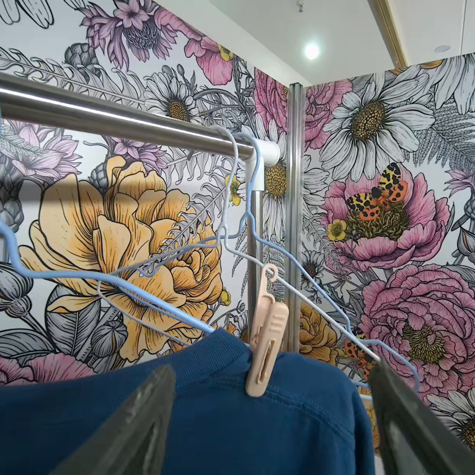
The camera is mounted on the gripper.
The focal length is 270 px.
> Is the navy t-shirt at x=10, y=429 sitting left or right of the fingertips?
left
> would 1.1 inches of forward travel leave the gripper short of the navy t-shirt
Return a boolean.
false
> Give me the fingertip distance to the peach plastic spring clothespin at x=271, y=314. Use inches. Round it.
3 inches
